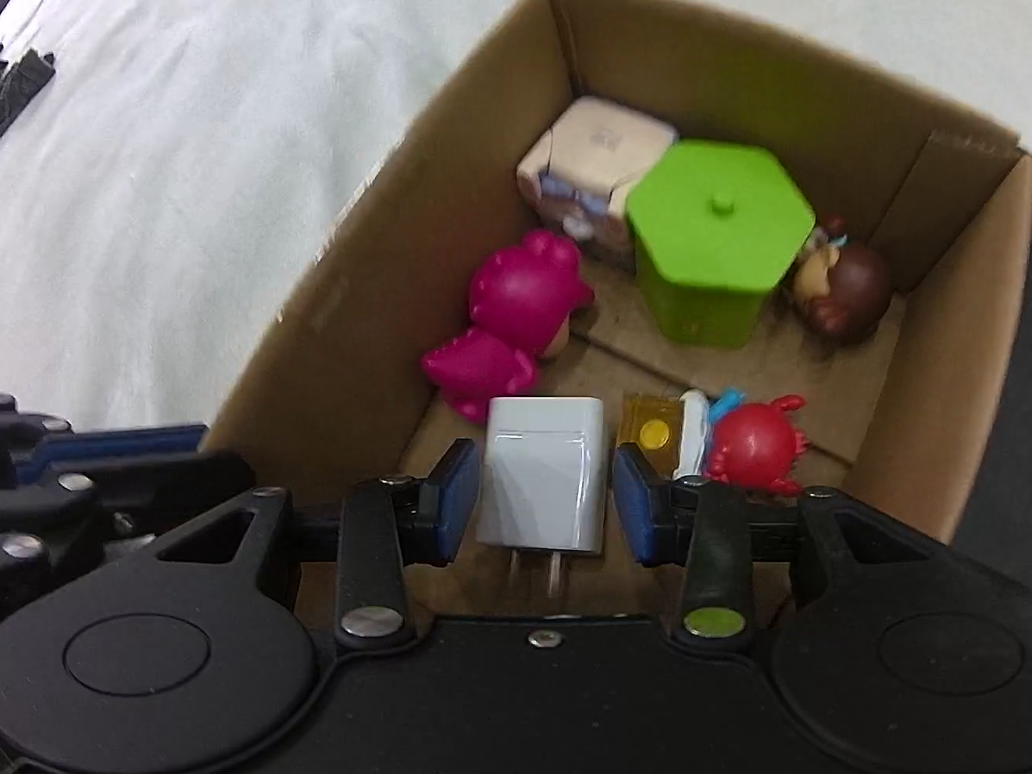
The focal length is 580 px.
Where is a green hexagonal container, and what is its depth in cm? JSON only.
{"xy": [721, 220], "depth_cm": 15.7}
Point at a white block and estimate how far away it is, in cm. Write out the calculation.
Pixel: (543, 491)
Edges: (538, 549), (549, 397)
Apparent span = √((549 − 538)² + (549 − 397)²) = 152 px
Actual span ≈ 4.0 cm
Depth = focal length × actual span ÷ apparent span = 580 × 4.0 ÷ 152 = 15.3 cm
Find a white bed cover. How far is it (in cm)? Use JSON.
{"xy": [248, 26], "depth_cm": 34.1}
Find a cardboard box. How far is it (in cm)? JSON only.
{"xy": [330, 403], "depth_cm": 15.2}
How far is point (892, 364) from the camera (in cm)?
16.8
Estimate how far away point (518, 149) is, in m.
0.179
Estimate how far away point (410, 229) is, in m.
0.155
